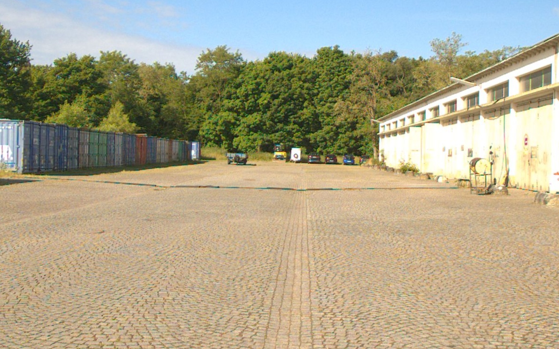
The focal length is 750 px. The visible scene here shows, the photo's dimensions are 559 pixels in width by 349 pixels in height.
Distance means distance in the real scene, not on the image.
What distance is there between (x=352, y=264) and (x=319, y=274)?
33.6 inches

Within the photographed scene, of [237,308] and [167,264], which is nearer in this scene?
[237,308]

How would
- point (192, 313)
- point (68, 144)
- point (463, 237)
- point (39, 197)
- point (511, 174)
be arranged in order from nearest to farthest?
point (192, 313)
point (463, 237)
point (39, 197)
point (511, 174)
point (68, 144)

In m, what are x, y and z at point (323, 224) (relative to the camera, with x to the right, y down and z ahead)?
(0.98, 1.04, 16.67)

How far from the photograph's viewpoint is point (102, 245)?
11.5 meters

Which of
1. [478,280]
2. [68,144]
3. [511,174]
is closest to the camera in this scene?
[478,280]

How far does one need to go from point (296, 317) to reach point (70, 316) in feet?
6.76

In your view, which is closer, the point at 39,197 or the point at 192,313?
the point at 192,313

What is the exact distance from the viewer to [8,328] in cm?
605

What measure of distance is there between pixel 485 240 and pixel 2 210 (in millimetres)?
11047

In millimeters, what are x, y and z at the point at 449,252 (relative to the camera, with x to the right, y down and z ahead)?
(2617, 1143, 11771)

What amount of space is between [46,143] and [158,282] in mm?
33911

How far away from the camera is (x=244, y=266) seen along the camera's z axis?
33.5 feet

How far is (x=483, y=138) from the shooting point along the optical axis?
1596 inches

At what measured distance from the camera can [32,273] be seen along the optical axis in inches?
344

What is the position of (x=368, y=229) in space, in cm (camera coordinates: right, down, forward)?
(182, 108, 1552)

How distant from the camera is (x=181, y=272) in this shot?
9.24 m

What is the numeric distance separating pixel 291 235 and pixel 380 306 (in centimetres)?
677

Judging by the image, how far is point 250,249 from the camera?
11851 mm

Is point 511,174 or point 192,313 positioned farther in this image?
point 511,174

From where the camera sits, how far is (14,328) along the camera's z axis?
6.11 m

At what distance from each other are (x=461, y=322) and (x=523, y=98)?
27.6m

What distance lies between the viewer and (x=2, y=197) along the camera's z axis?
22.3 metres
